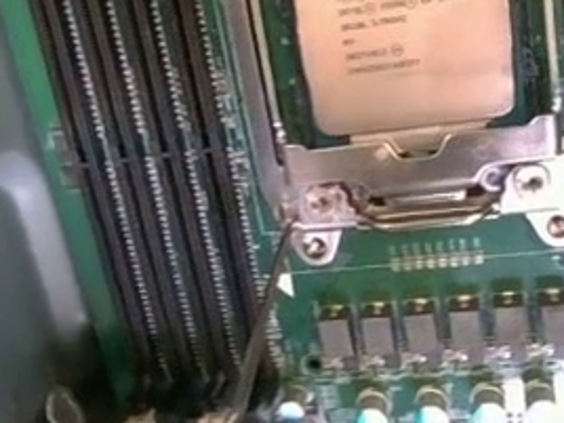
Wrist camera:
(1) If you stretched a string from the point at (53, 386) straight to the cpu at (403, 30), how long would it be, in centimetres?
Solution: Just about 12.2 centimetres.
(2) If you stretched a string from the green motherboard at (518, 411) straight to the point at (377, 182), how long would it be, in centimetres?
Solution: Just about 7.0 centimetres.
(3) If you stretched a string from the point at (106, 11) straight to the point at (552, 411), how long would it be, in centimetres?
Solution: Just about 13.8 centimetres.
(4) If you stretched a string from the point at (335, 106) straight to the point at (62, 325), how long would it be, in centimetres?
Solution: Just about 9.3 centimetres.
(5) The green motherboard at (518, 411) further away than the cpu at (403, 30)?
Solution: yes
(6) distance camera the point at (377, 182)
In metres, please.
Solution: I'd estimate 0.182 metres.
